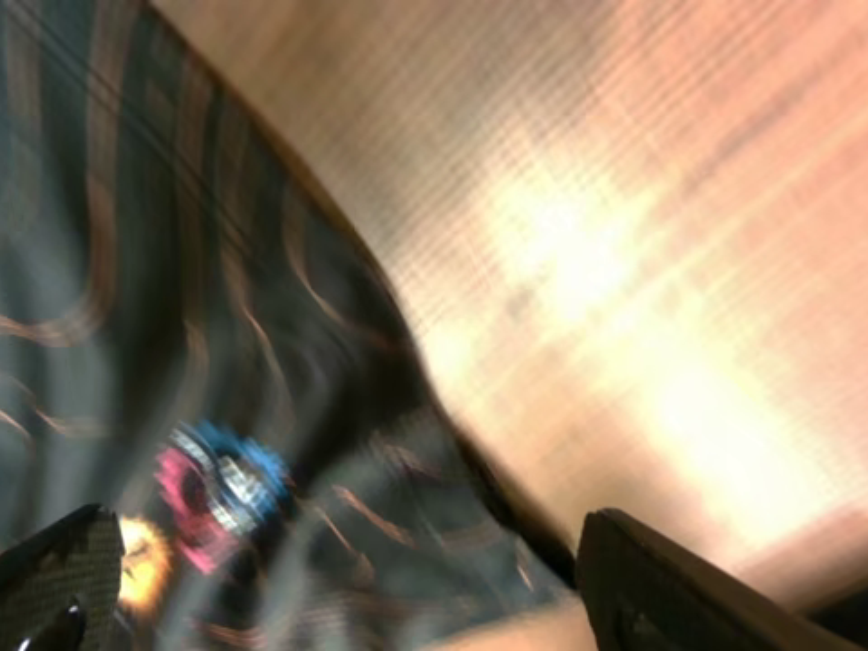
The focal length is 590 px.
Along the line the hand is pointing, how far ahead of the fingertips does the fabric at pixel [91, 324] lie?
Roughly 49 mm ahead of the tips.

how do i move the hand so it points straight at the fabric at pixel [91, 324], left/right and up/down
59 mm left and 16 mm up in the tool frame.

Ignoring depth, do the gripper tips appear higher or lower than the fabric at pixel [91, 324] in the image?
The gripper tips are lower in the image.

